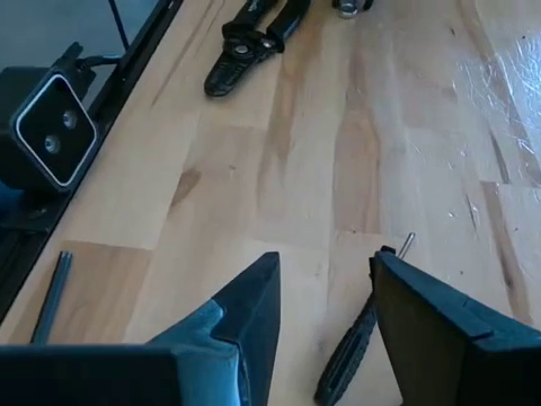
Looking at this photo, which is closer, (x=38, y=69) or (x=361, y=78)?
(x=38, y=69)

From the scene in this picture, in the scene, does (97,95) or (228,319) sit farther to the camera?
(97,95)

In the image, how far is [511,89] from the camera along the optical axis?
0.27 meters

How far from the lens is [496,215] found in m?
0.20

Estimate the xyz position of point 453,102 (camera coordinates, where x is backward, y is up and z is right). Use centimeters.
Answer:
(-25.7, 7.4, 13.4)

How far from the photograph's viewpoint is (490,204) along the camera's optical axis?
204 mm

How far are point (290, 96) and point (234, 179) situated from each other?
0.08 m

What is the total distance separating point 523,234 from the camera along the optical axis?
0.19 m

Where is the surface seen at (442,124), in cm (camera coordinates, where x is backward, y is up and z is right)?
(-24.3, 5.4, 11.9)

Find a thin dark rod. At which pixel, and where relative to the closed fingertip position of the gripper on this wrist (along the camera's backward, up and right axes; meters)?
[51,296], offset (-0.060, -0.023, -0.116)

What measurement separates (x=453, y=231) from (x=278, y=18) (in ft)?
0.72

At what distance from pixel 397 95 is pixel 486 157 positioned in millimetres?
76

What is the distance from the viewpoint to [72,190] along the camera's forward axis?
203 mm

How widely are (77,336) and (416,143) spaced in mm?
215

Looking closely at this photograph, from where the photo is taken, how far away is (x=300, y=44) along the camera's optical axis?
0.29 metres

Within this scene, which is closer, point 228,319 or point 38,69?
point 228,319

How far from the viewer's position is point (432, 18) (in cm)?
32.6

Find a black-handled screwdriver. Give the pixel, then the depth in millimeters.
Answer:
(349, 345), 153 millimeters

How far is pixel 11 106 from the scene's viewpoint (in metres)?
0.16
